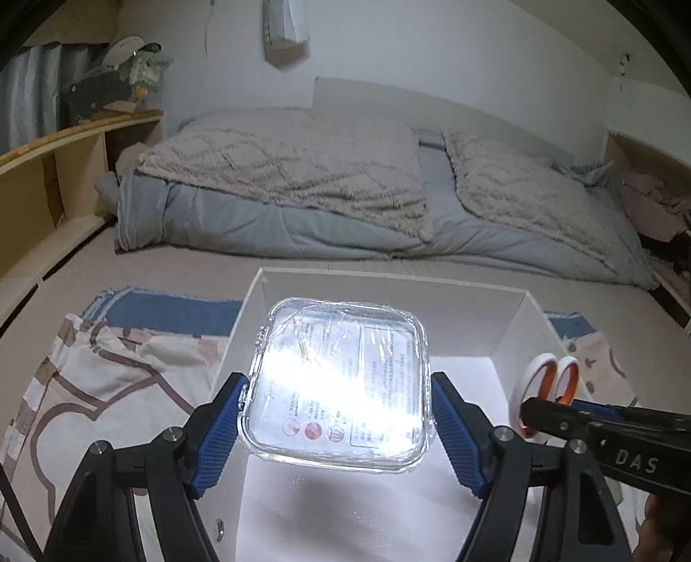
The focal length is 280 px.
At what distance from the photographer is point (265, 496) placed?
0.188m

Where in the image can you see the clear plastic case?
[342, 384]

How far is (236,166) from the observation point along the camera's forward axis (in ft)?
1.747

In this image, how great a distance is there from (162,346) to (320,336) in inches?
10.60

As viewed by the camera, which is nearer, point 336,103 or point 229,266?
point 229,266

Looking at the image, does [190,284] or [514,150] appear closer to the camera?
[190,284]

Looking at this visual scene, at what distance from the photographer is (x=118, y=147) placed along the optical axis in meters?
0.740

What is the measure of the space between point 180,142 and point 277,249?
0.360 m

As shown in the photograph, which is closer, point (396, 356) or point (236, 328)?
point (396, 356)

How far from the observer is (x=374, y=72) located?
75.8 centimetres

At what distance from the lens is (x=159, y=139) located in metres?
0.790

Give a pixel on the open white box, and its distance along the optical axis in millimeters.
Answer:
(384, 296), 288 millimeters

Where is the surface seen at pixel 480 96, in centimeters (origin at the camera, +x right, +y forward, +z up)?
(50.1, 79.6, 69.1)

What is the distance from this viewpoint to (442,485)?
8.07 inches

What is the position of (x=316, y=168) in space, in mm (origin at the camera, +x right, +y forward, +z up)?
(-61, 588, 249)

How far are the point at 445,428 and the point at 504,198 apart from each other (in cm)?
73.2

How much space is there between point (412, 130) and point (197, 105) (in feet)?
2.436

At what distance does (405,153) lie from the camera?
68.5cm

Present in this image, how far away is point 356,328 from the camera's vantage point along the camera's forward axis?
0.386 ft
